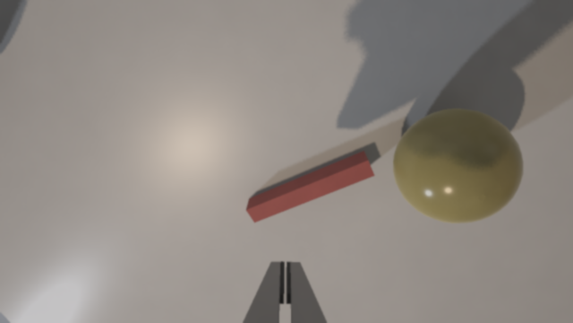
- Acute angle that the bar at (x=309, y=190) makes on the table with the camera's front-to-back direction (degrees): 58
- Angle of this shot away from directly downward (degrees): 27
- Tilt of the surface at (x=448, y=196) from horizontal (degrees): 24
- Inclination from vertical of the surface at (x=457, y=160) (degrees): 53
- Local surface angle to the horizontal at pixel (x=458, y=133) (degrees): 63
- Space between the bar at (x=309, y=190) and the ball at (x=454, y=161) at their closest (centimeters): 1.2
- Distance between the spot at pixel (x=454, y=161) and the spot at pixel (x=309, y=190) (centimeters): 8.0
